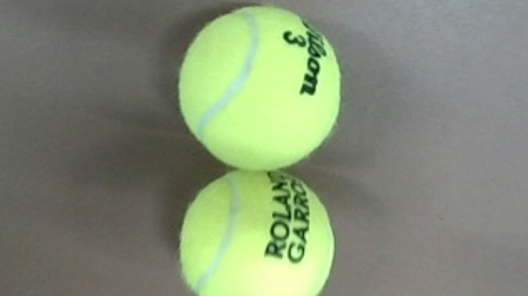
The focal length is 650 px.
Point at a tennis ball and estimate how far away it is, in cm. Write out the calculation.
Position in the image: (261, 74)
Endpoints: (259, 7), (259, 169)
Apparent size = 169 - 7 = 162 px
True size ~ 6.5 cm
Depth = focal length * true size / apparent size = 650 * 6.5 / 162 = 26.1 cm
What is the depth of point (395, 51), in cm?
30.7
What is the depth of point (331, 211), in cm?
32.2
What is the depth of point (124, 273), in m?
0.32
